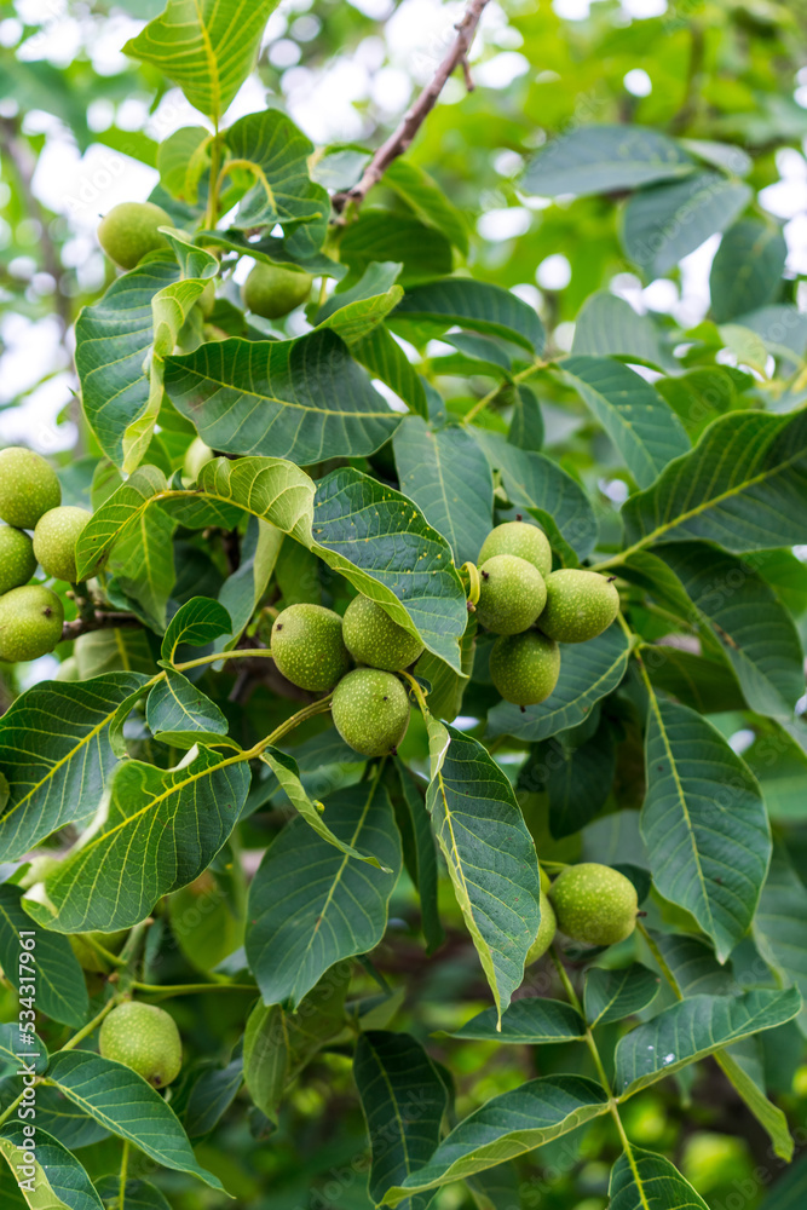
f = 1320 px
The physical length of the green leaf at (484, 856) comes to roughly 13.1 cm.
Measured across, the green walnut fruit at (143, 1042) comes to 4.8 cm.
